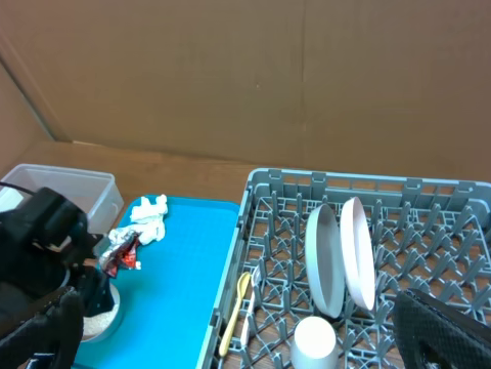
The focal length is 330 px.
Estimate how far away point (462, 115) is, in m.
0.63
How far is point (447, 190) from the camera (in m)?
0.67
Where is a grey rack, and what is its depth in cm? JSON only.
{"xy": [450, 252], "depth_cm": 64.0}
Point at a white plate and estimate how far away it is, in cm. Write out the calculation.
Position in the image: (323, 293)
Edge pixels: (319, 207), (328, 316)
Span in pixels = sqrt((328 - 319)^2 + (316 - 207)^2) = 109 px
True span: about 16.6 cm
Distance = focal length * true span / span in pixels = 330 * 16.6 / 109 = 50.3 cm
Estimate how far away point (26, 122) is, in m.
1.10
